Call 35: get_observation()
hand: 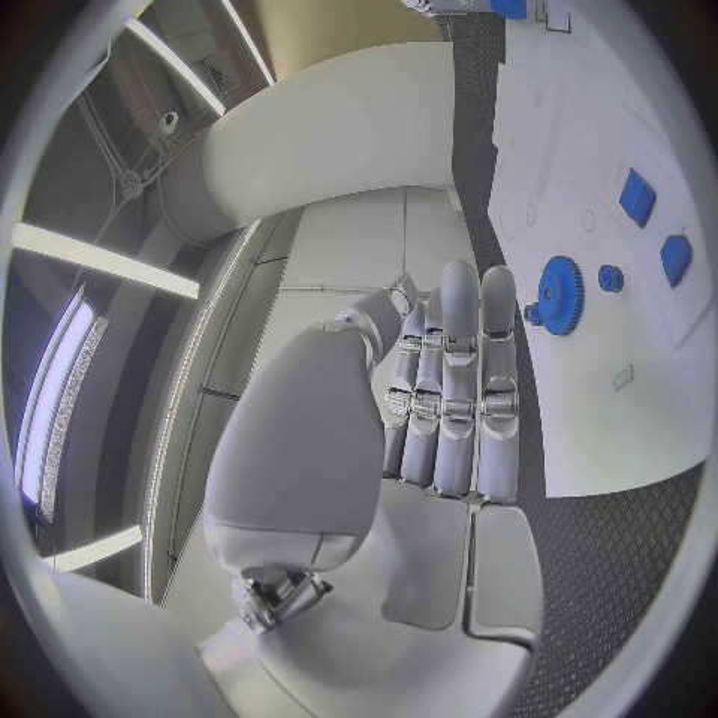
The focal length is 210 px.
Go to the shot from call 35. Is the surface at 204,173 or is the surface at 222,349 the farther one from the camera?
the surface at 222,349

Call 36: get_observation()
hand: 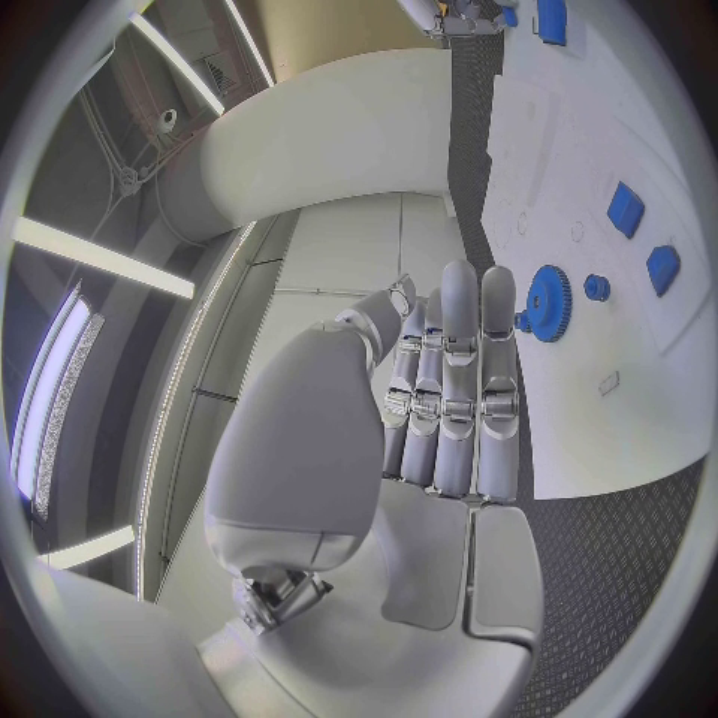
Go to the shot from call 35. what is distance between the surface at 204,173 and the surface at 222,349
1.45 m

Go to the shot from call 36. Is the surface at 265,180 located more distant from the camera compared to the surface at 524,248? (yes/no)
yes

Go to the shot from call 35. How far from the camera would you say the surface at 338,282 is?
1.39 m

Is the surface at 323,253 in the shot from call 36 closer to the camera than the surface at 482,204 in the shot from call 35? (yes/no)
no

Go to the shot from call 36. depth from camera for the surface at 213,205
1.29 m

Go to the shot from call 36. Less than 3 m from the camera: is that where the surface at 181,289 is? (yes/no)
yes

